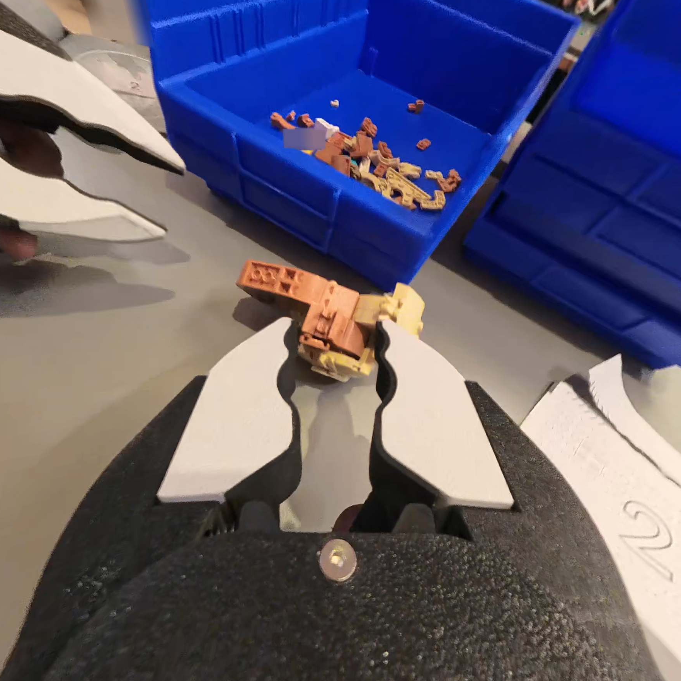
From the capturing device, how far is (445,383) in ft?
0.306

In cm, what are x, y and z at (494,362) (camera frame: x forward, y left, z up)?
(23.7, -11.6, -1.7)

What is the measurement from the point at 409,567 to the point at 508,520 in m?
0.024

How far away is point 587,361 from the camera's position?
255mm

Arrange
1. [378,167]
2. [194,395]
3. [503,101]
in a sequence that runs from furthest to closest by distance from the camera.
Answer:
[503,101], [378,167], [194,395]

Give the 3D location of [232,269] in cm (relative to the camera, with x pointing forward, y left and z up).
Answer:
(23.3, 8.1, 5.3)

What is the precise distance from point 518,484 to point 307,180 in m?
0.186

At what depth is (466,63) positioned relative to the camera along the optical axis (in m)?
0.329

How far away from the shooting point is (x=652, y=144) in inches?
6.58

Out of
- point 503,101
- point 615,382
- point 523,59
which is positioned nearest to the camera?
point 615,382

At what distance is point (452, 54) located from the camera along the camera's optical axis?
0.330 meters

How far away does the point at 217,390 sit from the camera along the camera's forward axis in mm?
87

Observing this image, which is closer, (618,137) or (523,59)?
(618,137)

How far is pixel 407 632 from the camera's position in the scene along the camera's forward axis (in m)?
0.042

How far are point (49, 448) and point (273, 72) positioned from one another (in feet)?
1.047

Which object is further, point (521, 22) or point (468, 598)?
point (521, 22)

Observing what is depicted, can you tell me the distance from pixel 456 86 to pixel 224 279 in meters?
0.337

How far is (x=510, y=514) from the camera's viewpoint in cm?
6.1

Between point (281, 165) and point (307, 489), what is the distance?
7.51 inches

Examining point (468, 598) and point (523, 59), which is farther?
point (523, 59)

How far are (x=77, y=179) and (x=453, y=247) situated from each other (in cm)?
32.1

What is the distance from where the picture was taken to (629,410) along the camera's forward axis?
0.769 ft

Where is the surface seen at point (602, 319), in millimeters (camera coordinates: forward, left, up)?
(241, -200, 16)
